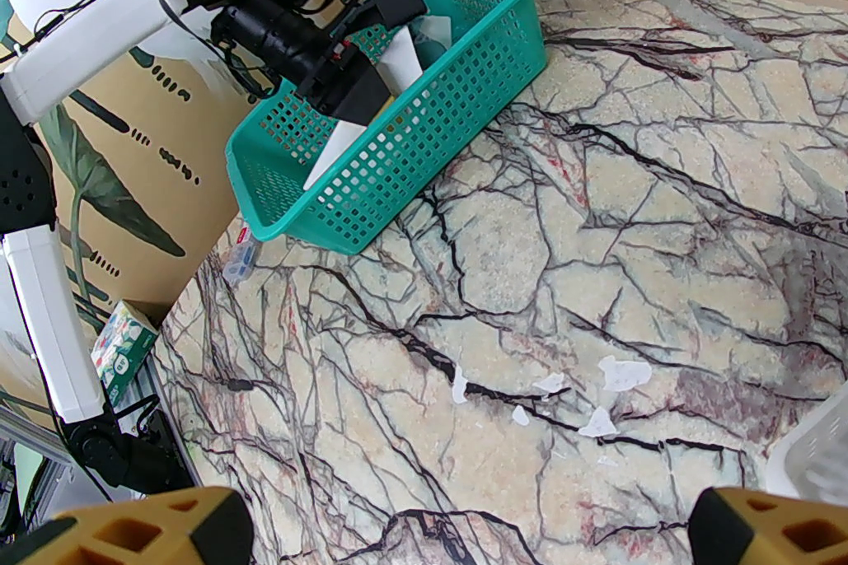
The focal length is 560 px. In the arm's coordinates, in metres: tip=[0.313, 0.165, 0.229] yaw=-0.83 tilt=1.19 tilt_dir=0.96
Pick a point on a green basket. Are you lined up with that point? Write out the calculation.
Green basket: at (496, 53)
Going straight down, the gripper lands at: (684, 524)
Offset right in the image ≈ -0.081 m
Offset up in the image ≈ 0.390 m
Image right, in the arm's axes = (cos(yaw), sin(yaw)) = (cos(-0.83), sin(-0.83)) = (0.675, -0.738)
Image up, in the arm's axes = (-sin(yaw), cos(yaw)) = (0.738, 0.675)
Move = offset right × image right + offset up × image up = -0.081 × (0.675, -0.738) + 0.390 × (0.738, 0.675) = (0.233, 0.323) m
New position = tip + move = (0.313, 0.165) + (0.233, 0.323) = (0.546, 0.488) m
Length of the move = √(0.233² + 0.323²) = 0.398 m
Lined up (within 0.02 m)? 0.398 ≥ 0.02, so no
